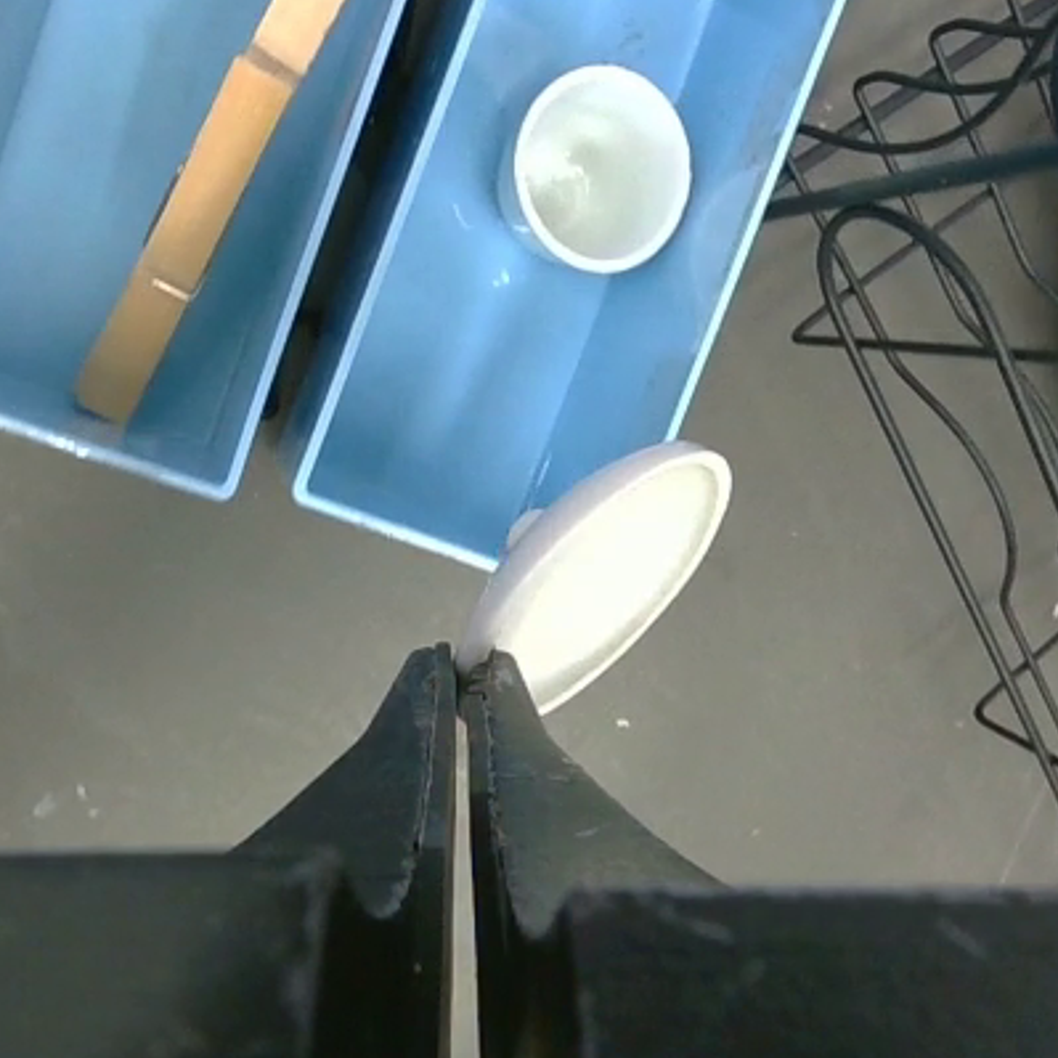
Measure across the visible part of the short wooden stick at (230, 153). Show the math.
Actual span ≈ 1.3 cm
Endpoints: (196, 136), (255, 166)
Apparent span = √((255 - 196)² + (166 - 136)²) = 66 px
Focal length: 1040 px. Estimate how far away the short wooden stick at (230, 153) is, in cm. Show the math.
Distance from the camera = focal length · actual span / apparent span = 1040 · 1.3 / 66 = 20.5 cm
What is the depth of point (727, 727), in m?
0.324
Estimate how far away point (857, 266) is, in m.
0.304
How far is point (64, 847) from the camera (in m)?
0.282
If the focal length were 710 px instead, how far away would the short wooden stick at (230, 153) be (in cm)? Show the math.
Distance from the camera = focal length · actual span / apparent span = 710 · 1.3 / 66 = 14.0 cm
